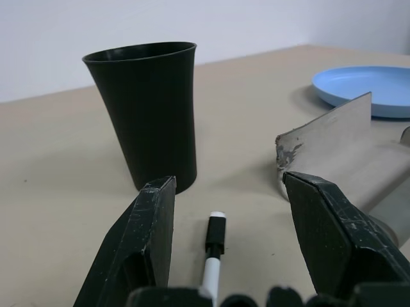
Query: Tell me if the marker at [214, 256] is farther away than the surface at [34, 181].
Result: no
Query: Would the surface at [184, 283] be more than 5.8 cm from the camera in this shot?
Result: yes
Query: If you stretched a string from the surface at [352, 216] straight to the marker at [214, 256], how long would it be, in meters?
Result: 0.093 m
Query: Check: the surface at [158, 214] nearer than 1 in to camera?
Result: no
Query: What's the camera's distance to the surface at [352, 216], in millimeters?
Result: 67 mm
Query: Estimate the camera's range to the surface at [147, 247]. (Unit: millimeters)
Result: 61 mm
